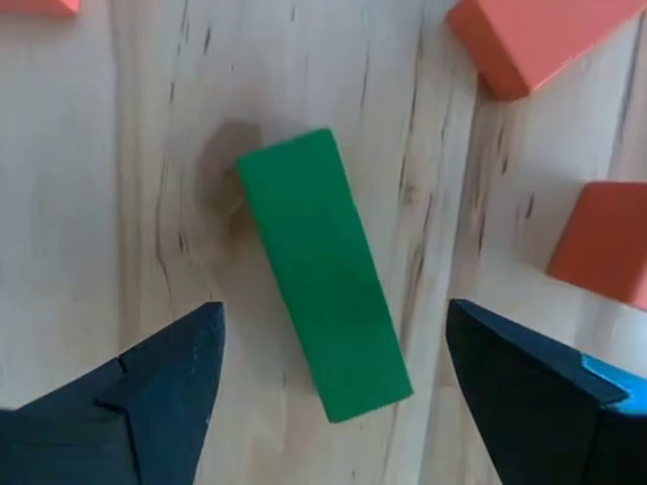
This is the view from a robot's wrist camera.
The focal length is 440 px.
Determine whether the green block @ (322, 310) is narrower than 0.58 in. Return a boolean.

false

What depth would a depth sensor at the camera report for the green block @ (322, 310)?

4.5 in

The length of the green block @ (322, 310) is what?

3.0 in

